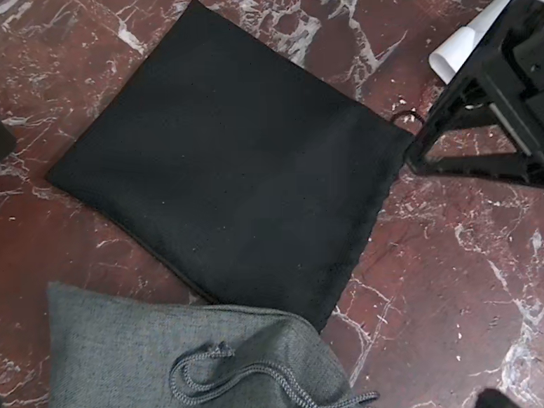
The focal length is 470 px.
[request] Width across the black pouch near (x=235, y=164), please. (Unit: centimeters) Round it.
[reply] 24
